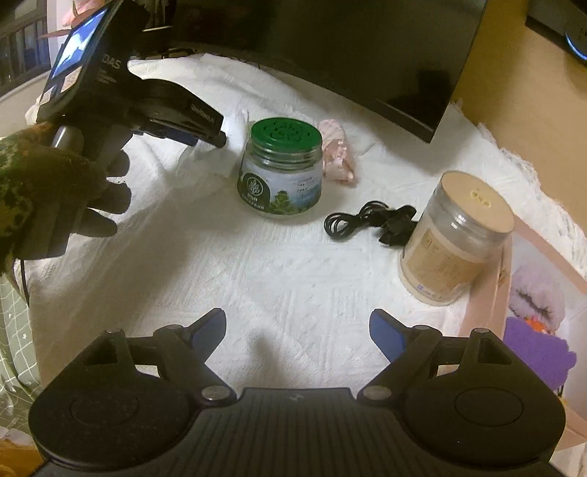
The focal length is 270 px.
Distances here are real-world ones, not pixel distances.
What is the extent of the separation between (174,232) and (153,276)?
0.048 metres

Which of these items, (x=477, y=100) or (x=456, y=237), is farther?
(x=477, y=100)

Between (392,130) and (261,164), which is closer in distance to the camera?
(261,164)

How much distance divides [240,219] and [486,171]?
307 millimetres

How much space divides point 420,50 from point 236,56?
1.171ft

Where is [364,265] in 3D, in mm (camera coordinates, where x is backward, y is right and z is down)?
(-242, 59, 14)

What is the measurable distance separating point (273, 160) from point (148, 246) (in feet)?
0.433

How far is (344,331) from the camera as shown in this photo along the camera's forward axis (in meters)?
0.196

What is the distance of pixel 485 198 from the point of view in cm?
17.7

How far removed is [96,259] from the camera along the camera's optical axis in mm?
193

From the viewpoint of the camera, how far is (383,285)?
0.230 meters

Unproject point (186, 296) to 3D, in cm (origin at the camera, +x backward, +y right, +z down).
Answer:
(-19.3, -8.5, 3.5)

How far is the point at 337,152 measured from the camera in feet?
0.958

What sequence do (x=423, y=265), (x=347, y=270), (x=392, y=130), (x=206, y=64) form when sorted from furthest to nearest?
(x=206, y=64) → (x=392, y=130) → (x=347, y=270) → (x=423, y=265)

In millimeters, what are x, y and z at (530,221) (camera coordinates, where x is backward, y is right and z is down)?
(-253, 295, -36)

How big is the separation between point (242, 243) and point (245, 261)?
0.019m

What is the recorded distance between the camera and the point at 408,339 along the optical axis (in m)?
0.086

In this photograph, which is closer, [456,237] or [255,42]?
[456,237]

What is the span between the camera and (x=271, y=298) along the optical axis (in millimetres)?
205

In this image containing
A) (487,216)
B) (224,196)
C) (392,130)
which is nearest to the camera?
(487,216)

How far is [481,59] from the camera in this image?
9.95 inches

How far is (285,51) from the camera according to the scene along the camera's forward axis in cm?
34.0
